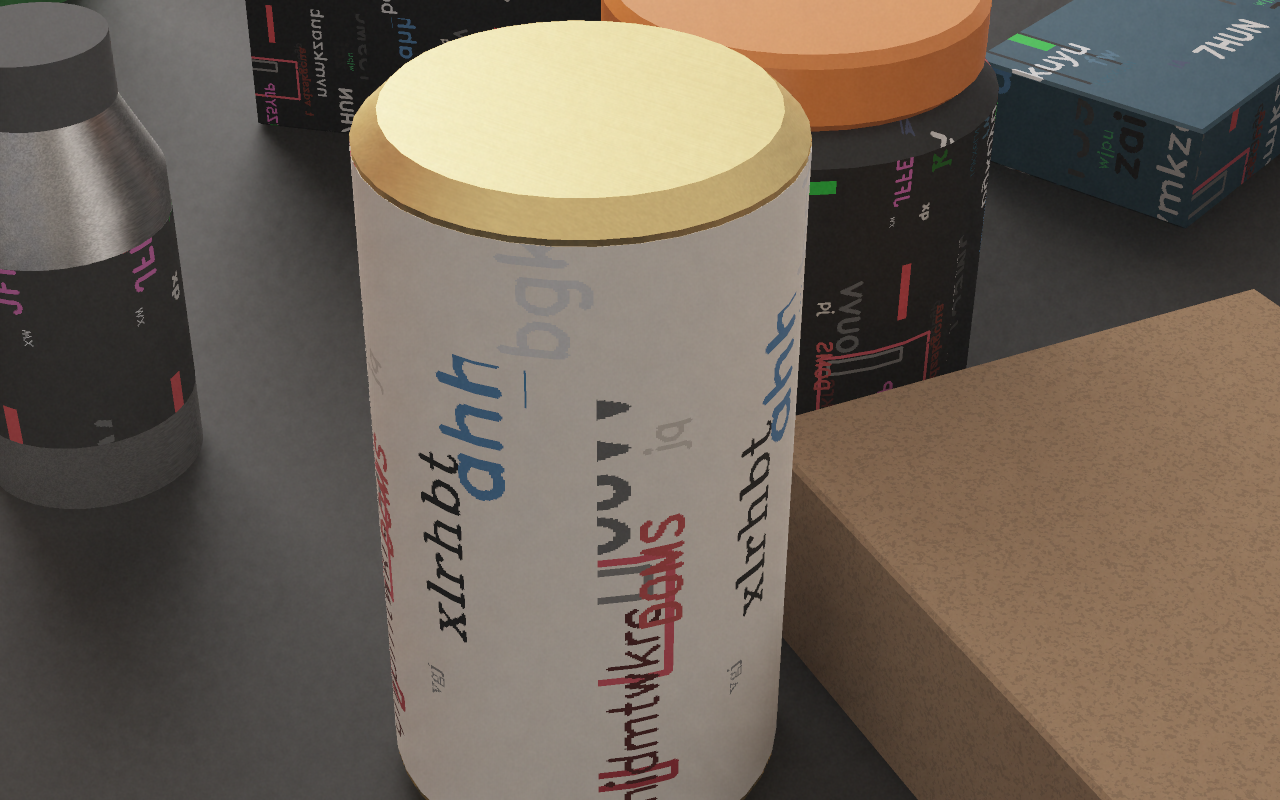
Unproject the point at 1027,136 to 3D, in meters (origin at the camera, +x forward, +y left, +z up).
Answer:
(0.527, -0.101, 0.069)

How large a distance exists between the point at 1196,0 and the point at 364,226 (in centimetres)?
35.1

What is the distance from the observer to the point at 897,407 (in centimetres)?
37.0

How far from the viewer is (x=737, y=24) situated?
36.6cm

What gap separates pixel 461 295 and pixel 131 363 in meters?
0.15

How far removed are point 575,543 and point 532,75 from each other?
68 millimetres

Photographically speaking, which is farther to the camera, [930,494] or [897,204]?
[897,204]

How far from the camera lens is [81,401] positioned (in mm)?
394

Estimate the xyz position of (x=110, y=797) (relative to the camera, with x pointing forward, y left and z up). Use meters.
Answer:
(0.341, 0.090, -0.067)

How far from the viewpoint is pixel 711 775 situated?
324 mm

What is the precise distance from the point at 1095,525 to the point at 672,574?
0.279 ft

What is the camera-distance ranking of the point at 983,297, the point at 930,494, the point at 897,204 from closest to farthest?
1. the point at 930,494
2. the point at 897,204
3. the point at 983,297

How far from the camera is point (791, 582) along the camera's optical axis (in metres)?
0.37

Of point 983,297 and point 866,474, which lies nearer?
point 866,474

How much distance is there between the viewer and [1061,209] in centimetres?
51.7

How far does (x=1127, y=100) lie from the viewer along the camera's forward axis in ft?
1.66

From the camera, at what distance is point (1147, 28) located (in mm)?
545

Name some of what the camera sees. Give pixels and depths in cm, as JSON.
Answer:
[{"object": "can", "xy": [583, 406], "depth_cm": 27.6}]
